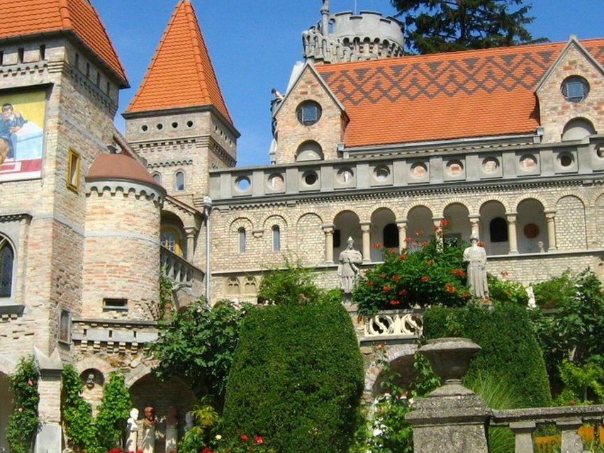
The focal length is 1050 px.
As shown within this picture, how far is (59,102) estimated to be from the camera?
29447 millimetres

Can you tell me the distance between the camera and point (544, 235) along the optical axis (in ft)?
111

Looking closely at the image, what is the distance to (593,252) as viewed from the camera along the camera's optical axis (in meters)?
32.1

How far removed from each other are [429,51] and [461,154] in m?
18.7

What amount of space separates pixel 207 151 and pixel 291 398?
20.6m

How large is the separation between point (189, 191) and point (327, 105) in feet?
20.2

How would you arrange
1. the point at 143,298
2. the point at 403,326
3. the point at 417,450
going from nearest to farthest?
the point at 417,450, the point at 403,326, the point at 143,298

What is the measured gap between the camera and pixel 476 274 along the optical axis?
2502 cm

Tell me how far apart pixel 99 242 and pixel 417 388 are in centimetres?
1746

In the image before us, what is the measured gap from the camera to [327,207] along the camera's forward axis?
34434mm

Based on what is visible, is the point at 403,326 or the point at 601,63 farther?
the point at 601,63

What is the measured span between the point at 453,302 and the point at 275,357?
5.72 meters

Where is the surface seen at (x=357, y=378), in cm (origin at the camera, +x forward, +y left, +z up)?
(2047, -108, -295)

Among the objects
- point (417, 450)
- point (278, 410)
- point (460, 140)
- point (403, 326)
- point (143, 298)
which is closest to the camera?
point (417, 450)

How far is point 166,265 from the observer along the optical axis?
105 ft

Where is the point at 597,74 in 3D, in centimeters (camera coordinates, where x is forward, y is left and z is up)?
(3586, -1009, 521)

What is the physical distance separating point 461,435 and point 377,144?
26912mm

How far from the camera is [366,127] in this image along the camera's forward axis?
125 ft

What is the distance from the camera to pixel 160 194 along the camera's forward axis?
31.7 metres

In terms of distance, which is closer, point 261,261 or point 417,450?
point 417,450

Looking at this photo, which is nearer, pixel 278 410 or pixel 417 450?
pixel 417 450

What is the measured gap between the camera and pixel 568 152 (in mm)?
33234

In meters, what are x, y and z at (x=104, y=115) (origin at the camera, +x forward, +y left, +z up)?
(32.46, 6.11, 3.42)
